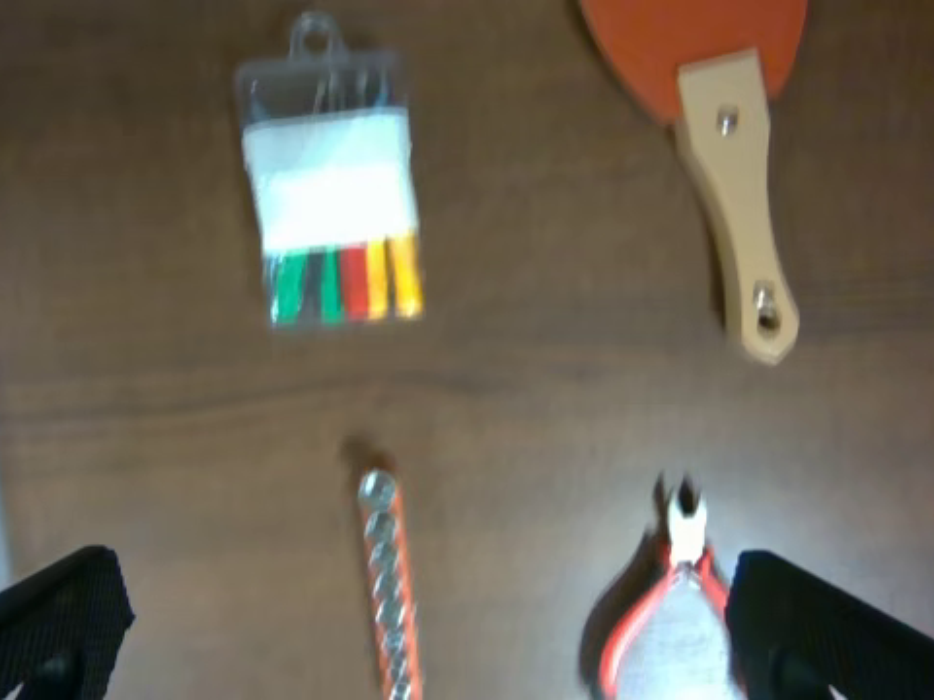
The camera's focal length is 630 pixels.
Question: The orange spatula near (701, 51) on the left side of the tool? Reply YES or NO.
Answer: NO.

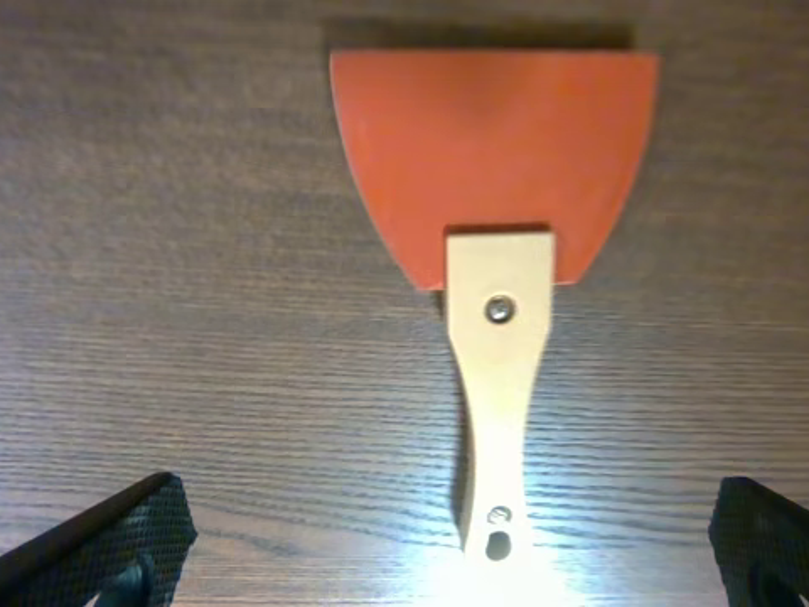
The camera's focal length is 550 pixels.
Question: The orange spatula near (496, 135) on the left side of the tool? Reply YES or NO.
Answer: NO.

